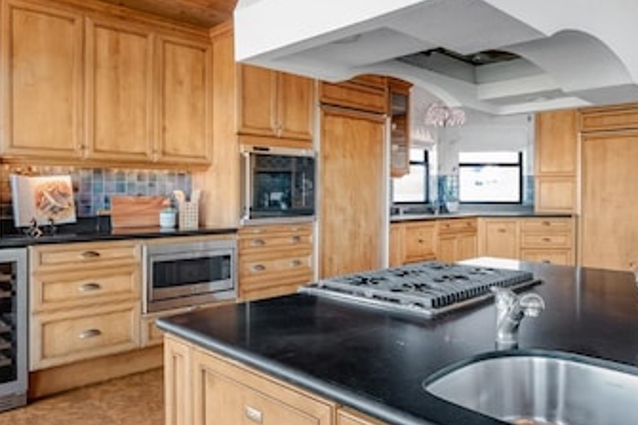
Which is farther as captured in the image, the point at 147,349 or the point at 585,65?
the point at 147,349

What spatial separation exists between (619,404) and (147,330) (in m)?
2.84

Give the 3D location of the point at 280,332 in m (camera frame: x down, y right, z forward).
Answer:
(0.31, -0.10, 1.40)

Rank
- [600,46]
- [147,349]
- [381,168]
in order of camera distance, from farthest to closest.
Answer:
[381,168] → [147,349] → [600,46]

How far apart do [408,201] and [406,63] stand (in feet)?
13.1

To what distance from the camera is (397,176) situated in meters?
5.30

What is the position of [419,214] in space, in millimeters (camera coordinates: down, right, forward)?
(16, 1043, 5369)

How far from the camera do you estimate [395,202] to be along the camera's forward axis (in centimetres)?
577

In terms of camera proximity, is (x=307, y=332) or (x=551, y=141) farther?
(x=551, y=141)

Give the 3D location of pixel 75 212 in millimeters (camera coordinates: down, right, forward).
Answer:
(-4, -1615, 3607)

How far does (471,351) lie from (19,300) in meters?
2.59

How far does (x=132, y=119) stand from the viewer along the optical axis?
357 cm

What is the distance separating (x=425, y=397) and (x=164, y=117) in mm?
3192

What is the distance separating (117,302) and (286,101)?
1.80 meters

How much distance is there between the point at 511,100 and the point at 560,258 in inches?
154

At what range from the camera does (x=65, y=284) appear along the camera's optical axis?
121 inches

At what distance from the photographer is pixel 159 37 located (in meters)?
3.65

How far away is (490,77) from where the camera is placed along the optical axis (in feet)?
7.30

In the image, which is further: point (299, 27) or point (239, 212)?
point (239, 212)

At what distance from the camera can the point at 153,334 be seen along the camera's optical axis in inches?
135

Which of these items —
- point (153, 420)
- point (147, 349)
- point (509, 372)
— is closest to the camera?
point (509, 372)

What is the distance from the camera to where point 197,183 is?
162 inches

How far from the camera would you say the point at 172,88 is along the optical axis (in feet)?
12.3
